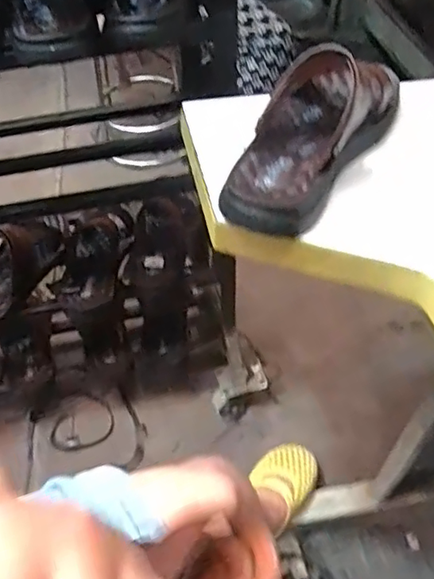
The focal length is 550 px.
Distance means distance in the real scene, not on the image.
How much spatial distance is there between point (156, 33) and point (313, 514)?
812 mm

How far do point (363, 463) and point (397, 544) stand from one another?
133 mm

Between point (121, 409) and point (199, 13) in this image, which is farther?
point (121, 409)

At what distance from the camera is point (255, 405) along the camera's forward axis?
46.05 inches

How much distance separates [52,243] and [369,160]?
0.599m

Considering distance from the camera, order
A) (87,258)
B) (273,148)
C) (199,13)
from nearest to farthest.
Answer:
(273,148), (199,13), (87,258)

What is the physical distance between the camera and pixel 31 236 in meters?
0.949

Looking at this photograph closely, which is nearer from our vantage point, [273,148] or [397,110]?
[273,148]

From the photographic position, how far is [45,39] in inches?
20.47

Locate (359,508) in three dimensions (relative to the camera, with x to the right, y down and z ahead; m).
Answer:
(0.235, 0.361, 0.988)

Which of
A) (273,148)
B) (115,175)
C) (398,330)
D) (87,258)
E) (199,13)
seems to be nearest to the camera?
(273,148)

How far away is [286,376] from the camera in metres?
1.243

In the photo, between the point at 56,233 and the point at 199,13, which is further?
the point at 56,233

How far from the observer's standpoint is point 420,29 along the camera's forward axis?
5.145ft

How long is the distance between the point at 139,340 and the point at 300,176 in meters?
0.832

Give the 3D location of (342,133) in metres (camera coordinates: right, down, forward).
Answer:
(0.109, -0.136, 0.477)

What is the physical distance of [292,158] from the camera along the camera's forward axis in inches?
20.01

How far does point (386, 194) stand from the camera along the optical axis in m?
0.557

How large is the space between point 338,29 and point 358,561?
5.352 ft

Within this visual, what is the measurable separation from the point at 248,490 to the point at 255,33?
3.180 ft

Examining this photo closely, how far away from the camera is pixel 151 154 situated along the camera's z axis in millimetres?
839

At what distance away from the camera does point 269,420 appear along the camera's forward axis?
115.0 centimetres

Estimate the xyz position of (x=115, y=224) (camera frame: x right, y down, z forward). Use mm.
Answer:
(-180, -115, 963)
